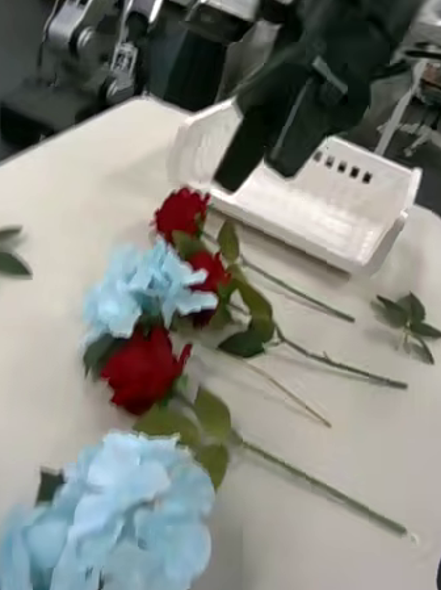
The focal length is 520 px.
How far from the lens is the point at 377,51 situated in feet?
1.119

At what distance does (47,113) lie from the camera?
88.62 inches

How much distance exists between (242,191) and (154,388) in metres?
0.529

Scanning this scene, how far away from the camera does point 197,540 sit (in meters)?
0.319

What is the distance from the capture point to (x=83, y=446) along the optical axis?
0.454 metres

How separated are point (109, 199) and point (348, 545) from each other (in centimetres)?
56.4

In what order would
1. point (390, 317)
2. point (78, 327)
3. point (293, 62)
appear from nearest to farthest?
point (293, 62) → point (78, 327) → point (390, 317)

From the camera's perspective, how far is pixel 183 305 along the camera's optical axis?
0.499 metres

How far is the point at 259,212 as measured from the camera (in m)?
0.865

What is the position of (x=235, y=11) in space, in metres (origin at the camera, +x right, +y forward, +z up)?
(0.010, 0.329, 0.186)

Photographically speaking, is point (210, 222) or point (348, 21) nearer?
point (348, 21)

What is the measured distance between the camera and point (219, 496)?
454 mm

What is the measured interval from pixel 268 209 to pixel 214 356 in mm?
384

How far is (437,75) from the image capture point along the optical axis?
8.759 feet

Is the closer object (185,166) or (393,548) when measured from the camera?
(393,548)

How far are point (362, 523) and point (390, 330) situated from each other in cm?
30.8

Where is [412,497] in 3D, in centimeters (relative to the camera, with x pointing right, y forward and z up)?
(18.8, 50.9, -19.8)

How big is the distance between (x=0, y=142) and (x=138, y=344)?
7.484 ft

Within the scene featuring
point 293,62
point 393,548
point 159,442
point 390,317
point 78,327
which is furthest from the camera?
point 390,317

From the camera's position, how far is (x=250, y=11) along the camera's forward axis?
0.333m

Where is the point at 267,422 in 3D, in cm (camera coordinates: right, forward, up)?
(4.7, 53.0, -12.9)

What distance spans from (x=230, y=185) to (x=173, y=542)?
10.08 inches

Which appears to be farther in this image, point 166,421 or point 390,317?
point 390,317
